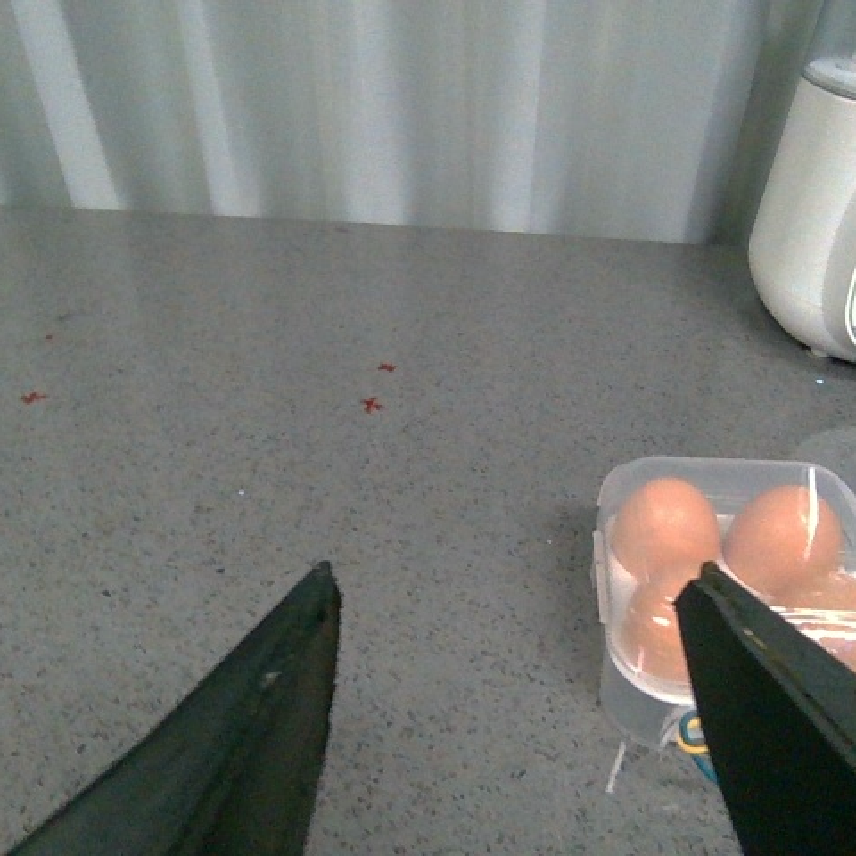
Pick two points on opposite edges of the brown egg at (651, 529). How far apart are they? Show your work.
Real span ≈ 4.0 cm
Edge pixels: (613, 538), (713, 515)
Apparent span = √((713 − 613)² + (538 − 515)²) = 103 px
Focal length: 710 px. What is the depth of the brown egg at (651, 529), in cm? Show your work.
Distance from the camera = focal length × real span ÷ apparent span = 710 × 4.0 ÷ 103 = 27.6 cm
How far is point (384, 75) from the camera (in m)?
0.64
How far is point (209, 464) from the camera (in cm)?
38.2
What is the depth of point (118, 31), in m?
0.64
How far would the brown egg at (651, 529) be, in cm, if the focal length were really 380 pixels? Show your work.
Distance from the camera = focal length × real span ÷ apparent span = 380 × 4.0 ÷ 103 = 14.8 cm
